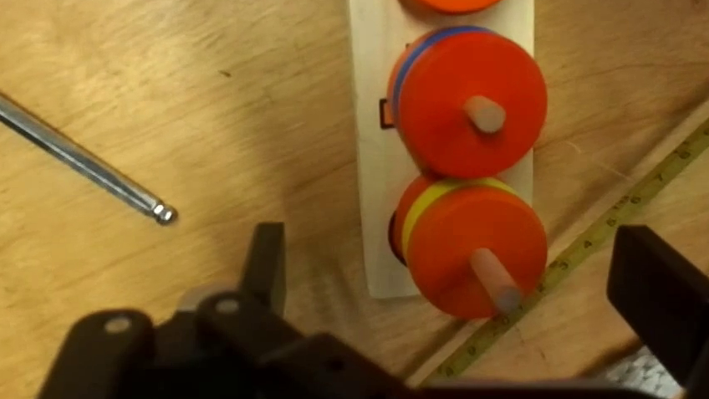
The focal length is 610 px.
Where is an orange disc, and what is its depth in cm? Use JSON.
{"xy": [458, 237], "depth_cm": 16.0}
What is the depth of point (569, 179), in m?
0.207
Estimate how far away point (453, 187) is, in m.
0.165
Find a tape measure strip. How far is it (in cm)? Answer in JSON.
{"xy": [666, 178], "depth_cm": 19.2}
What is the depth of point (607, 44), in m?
0.199
